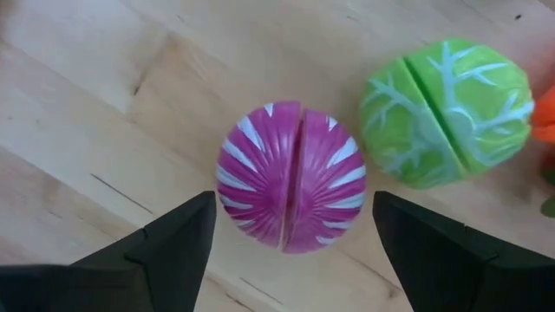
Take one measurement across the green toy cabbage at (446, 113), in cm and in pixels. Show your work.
Real span ~ 4.2 cm
Edge pixels: (424, 48), (467, 175)
Apparent span = sqrt((467 - 424)**2 + (175 - 48)**2) = 134 px
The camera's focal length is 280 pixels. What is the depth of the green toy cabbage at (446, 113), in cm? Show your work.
Distance from the camera = focal length * real span / apparent span = 280 * 4.2 / 134 = 8.8 cm
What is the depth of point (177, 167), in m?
0.13
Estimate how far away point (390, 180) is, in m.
0.12
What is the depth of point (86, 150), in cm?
13.1
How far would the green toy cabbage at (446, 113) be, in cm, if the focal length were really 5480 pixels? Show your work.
Distance from the camera = focal length * real span / apparent span = 5480 * 4.2 / 134 = 171.8 cm
